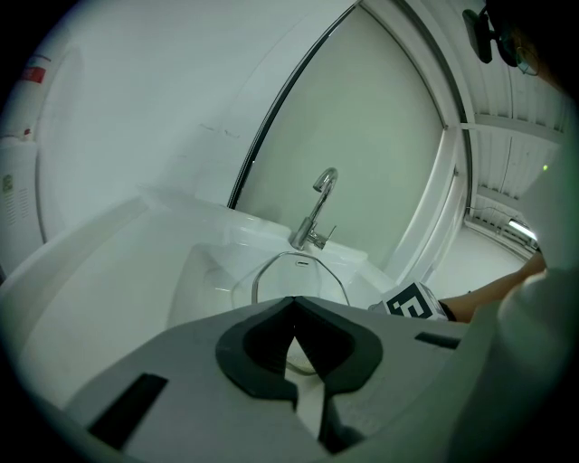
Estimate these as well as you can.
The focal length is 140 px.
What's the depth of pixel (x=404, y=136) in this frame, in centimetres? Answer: 71 centimetres.
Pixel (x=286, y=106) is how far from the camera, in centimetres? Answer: The camera is 44 centimetres from pixel (x=286, y=106).
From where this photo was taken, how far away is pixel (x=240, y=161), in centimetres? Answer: That's 34 centimetres.
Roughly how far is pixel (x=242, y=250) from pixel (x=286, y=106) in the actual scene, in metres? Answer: Just about 0.57 metres.
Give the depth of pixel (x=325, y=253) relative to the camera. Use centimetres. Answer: It's 54 centimetres away.
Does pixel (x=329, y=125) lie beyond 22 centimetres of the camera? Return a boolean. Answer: true
